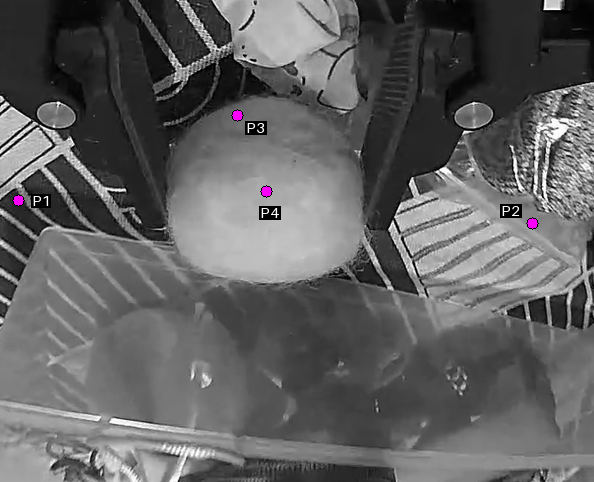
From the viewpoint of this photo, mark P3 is 110 mm away.
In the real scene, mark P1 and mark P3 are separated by 82 mm, point to point.
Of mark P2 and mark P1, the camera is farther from mark P2.
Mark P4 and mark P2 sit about 116 mm from each other.
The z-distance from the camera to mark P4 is 105 mm.
